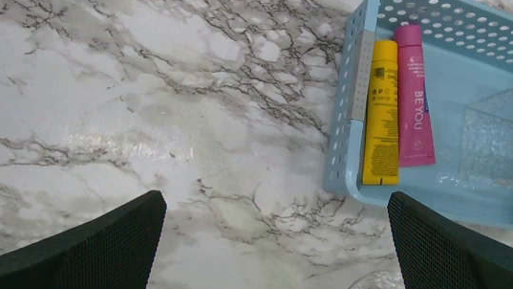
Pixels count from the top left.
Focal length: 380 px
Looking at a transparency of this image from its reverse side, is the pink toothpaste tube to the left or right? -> Left.
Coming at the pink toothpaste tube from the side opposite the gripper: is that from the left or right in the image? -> Right.
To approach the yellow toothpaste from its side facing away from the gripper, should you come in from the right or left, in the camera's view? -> Right.
